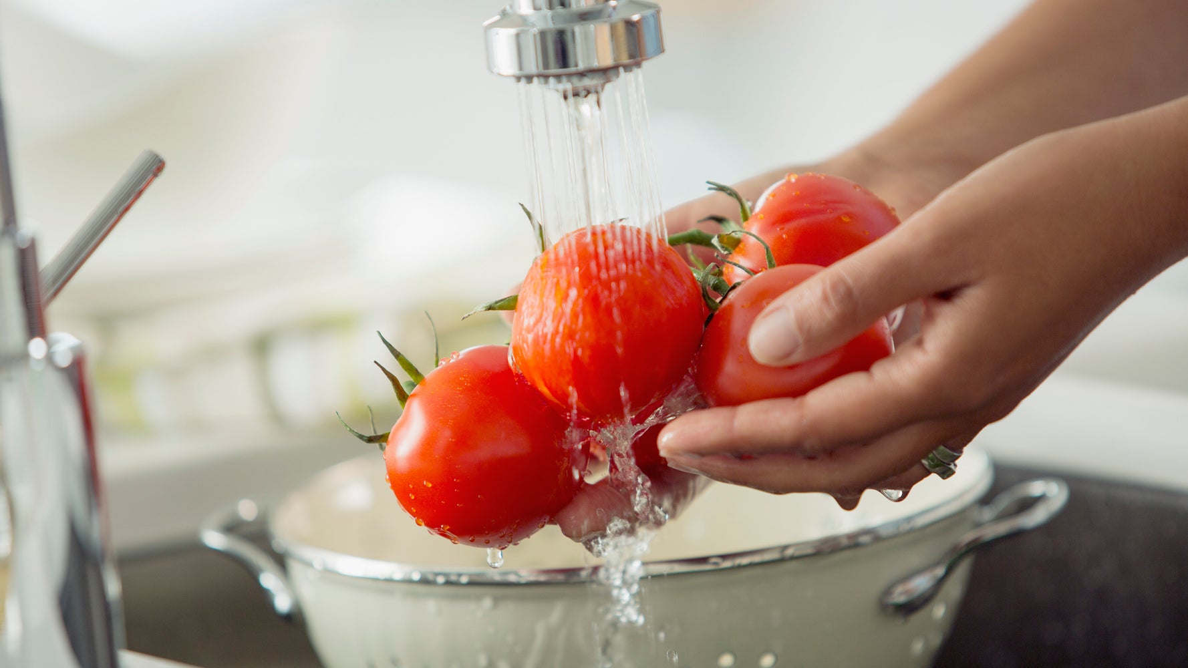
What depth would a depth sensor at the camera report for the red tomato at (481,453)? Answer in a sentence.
The red tomato at (481,453) sits about 58.4 centimetres away.
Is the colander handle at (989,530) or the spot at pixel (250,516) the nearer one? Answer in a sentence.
The colander handle at (989,530) sits closer.
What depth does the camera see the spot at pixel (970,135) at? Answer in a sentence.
Its depth is about 80.8 centimetres.
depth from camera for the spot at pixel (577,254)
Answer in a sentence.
The camera is 56.1 centimetres from the spot at pixel (577,254).
